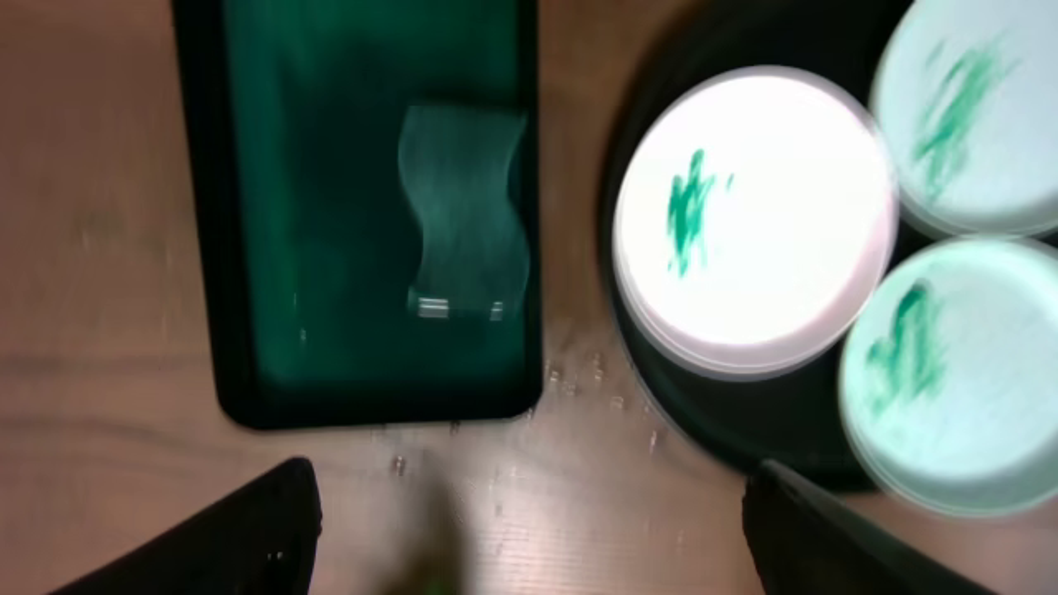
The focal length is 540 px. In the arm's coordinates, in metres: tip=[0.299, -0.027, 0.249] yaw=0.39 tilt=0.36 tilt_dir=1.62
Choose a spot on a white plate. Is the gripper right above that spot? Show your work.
White plate: pixel (752, 215)
Spot straight below the gripper: (482, 311)
Error right in the image: about 0.177 m
Error up in the image: about 0.060 m
Image right, in the arm's axes = (cos(yaw), sin(yaw)) = (cos(0.39), sin(0.39)) = (0.925, 0.380)
Image up, in the arm's axes = (-sin(yaw), cos(yaw)) = (-0.380, 0.925)
Move = error right * image right + error up * image up = 0.177 * (0.925, 0.380) + 0.060 * (-0.380, 0.925) = (0.141, 0.123) m
Target = tip + move = (0.299, -0.027) + (0.141, 0.123) = (0.440, 0.096) m
Distance to move = sqrt(0.141^2 + 0.123^2) = 0.187 m
Lined up (within 0.02 m)? 0.187 >= 0.02, so no
